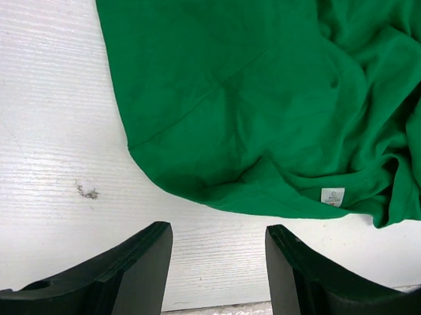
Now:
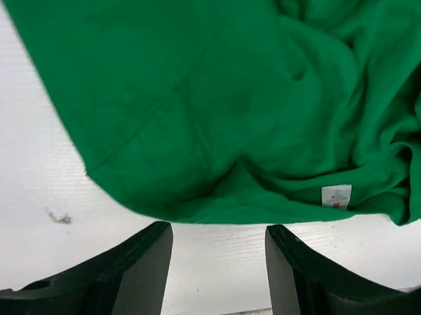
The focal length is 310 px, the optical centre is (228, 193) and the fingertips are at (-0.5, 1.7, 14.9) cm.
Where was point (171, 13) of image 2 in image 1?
[238, 17]
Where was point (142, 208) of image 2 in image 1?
[172, 188]
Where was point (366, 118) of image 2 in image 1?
[368, 130]
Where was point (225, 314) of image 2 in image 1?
[219, 306]
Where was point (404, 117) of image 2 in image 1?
[395, 133]
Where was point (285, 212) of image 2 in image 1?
[293, 206]
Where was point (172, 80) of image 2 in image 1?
[224, 74]
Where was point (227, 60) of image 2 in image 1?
[278, 63]
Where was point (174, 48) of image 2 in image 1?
[234, 46]
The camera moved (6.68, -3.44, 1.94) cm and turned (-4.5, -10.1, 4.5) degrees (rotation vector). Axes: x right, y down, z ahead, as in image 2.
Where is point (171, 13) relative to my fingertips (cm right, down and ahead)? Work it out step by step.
Same point in image 1: (238, 17)
Lens distortion: small
With the camera's turn undone = (238, 17) rotated by (4.5, 10.1, -4.5) degrees = (280, -23)
Shift in x = 280 - 171 = 109 px
Pixels from centre = 280 - 228 = 52 px
Depth = (focal length * move right - pixels from centre * move ahead) / shift = (310 * 6.68 - 52 * 1.94) / 109 = (2070.8 - 100.88) / 109 = 1969.92 / 109 = 18.1 cm
Right of the camera ~ -3.4 cm
Down from the camera ~ -10.7 cm
From the fingertips = (right, down, depth) - fingertips = (-3.4, -10.7, 18.1) - (-0.5, 1.7, 14.9) = (-2.9, -12.4, 3.2) cm
Between the fingers? no
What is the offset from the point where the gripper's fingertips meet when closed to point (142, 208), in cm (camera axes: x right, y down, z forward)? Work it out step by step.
Same point in image 1: (172, 188)
Lens distortion: small
With the camera's turn undone = (172, 188) rotated by (4.5, 10.1, -4.5) degrees = (226, 166)
Shift in x = 226 - 142 = 84 px
Pixels from centre = 226 - 228 = -2 px
Depth = (focal length * move right - pixels from centre * move ahead) / shift = (310 * 6.68 - (-2) * 1.94) / 84 = (2070.8 - (-3.88)) / 84 = 2074.68 / 84 = 24.7 cm
Right of the camera = (x - centre x) * depth / focal length = (142 - 228) * 24.7 / 310 = -6.9 cm
Down from the camera = (y - centre y) * depth / focal length = (208 - 193) * 24.7 / 310 = 1.2 cm
From the fingertips = (right, down, depth) - fingertips = (-6.9, 1.2, 24.7) - (-0.5, 1.7, 14.9) = (-6.4, -0.5, 9.8) cm
Between the fingers? no
